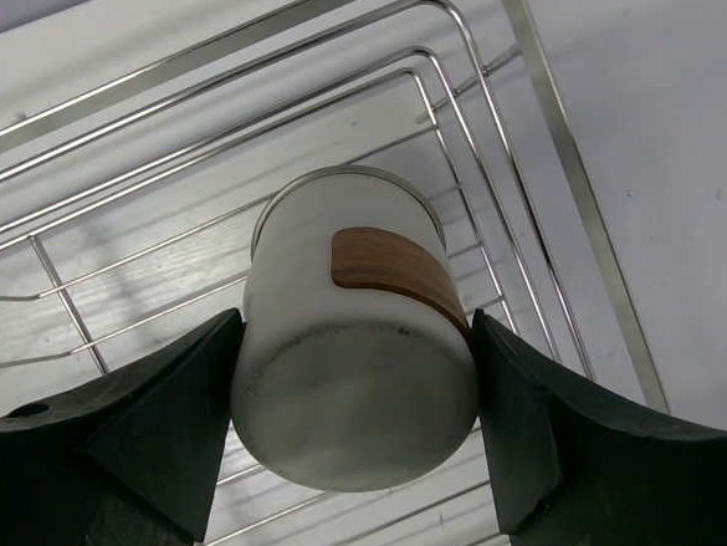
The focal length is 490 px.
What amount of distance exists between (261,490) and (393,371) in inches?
7.90

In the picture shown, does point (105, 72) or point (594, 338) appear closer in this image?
point (105, 72)

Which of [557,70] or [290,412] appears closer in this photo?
[290,412]

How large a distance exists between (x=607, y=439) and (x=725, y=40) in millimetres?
275

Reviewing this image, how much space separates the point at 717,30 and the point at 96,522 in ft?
1.049

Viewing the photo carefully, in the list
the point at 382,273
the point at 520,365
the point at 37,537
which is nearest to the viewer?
the point at 37,537

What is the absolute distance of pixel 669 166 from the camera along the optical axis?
253 mm

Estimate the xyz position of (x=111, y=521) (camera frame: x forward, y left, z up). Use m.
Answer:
(0.077, 0.039, -0.039)

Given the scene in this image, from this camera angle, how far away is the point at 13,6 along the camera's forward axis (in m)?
0.226

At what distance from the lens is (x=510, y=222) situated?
25.6cm

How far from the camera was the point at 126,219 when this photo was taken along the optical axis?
0.806ft

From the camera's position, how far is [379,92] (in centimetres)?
23.9

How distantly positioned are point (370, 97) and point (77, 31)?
14.1 centimetres

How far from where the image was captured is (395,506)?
0.282 metres

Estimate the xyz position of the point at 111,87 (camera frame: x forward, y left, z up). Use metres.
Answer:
(0.133, 0.069, 0.051)

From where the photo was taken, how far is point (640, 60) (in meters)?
0.242

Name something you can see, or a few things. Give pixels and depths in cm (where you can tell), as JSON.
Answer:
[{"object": "rack wires", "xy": [576, 157]}, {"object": "small white cup", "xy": [352, 353], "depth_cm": 11.2}]

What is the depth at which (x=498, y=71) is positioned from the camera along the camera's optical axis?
0.239m
